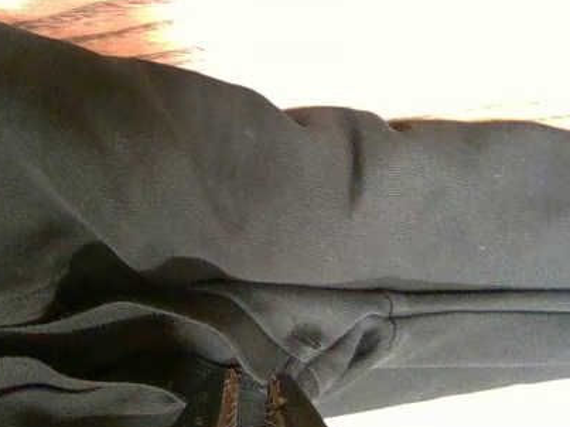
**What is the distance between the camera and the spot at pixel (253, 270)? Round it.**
around 6 in

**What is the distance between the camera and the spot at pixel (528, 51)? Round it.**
around 7 in

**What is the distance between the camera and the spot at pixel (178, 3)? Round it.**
around 6 in

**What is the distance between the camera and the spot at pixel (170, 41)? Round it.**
around 6 in

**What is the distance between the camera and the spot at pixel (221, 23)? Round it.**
around 6 in

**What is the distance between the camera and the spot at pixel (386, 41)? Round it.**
around 7 in

